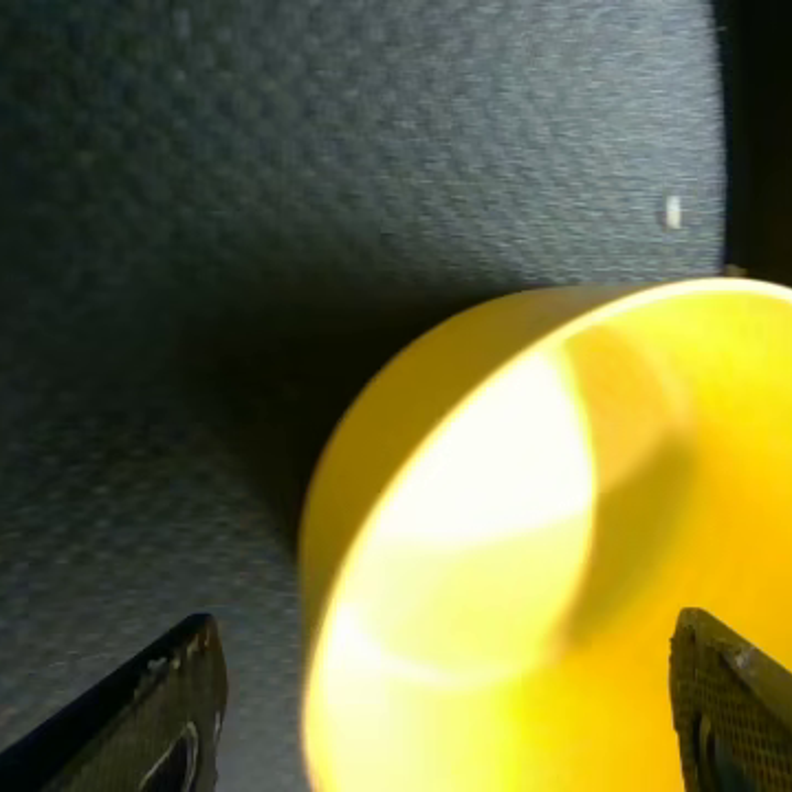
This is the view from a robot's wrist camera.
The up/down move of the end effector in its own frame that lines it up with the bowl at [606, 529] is 3.6 centimetres down.
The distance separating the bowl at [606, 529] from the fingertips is 9.2 centimetres.
